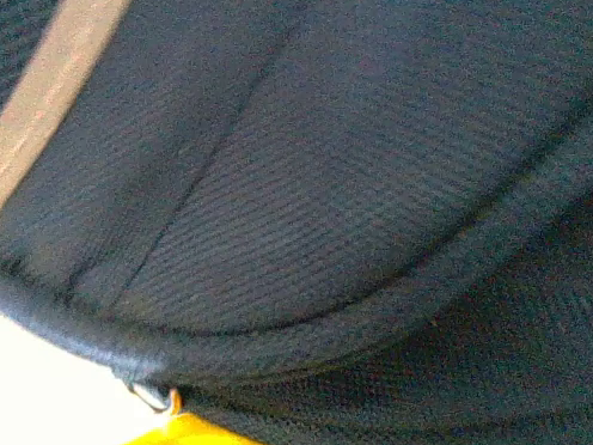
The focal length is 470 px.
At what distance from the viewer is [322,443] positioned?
2.71 inches

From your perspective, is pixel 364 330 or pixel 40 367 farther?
pixel 40 367

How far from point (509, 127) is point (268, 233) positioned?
43 mm

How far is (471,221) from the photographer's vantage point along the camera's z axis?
0.253 ft

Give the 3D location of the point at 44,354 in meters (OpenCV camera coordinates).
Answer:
(-0.120, 0.063, 0.212)

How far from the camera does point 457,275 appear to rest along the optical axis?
3.00 inches

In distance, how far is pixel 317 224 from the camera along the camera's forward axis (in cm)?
7.9

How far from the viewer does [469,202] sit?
0.253 ft

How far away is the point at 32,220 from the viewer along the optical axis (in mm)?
81

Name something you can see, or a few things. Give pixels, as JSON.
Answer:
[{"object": "small metal ring", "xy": [151, 394]}]

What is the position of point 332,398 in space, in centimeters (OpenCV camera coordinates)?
(0.6, 3.0, 7.9)

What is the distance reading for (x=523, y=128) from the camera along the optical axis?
0.258 ft

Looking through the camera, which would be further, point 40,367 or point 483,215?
point 40,367

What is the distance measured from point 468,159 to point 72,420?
0.695ft

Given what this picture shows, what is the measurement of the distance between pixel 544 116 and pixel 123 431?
0.20 meters

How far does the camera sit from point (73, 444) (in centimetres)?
20.7
